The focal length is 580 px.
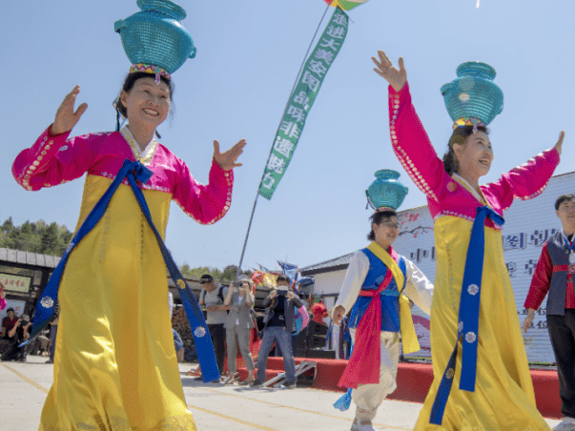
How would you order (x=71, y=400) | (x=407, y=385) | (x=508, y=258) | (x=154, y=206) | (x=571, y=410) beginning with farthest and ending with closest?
(x=508, y=258) → (x=407, y=385) → (x=571, y=410) → (x=154, y=206) → (x=71, y=400)

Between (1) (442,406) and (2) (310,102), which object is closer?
(1) (442,406)

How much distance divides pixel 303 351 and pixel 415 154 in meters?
13.3

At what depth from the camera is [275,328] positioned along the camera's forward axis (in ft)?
28.7

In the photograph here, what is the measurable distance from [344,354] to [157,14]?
1067 cm

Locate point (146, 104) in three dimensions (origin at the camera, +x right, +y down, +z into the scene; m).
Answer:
(-0.63, -0.49, 2.62)

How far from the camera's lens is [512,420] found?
7.75ft

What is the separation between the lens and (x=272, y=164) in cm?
1245

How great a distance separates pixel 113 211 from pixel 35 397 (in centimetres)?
374

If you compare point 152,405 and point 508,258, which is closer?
point 152,405

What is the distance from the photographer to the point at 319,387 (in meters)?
8.72

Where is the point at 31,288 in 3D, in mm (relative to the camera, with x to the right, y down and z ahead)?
(-10091, 2901, 22917)

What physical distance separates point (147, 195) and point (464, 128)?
65.1 inches

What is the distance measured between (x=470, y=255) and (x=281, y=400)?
14.4 feet

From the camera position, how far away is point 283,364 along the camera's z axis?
977 centimetres

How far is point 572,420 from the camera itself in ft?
14.9

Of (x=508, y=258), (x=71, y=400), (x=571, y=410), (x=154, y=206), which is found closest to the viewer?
(x=71, y=400)

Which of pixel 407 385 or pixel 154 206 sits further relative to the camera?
pixel 407 385

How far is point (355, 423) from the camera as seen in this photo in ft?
13.7

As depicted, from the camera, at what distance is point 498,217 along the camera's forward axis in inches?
111

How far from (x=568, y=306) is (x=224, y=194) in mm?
3340

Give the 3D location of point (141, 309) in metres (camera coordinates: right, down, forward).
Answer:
(-0.59, 0.38, 2.33)

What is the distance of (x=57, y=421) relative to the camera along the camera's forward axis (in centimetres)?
207
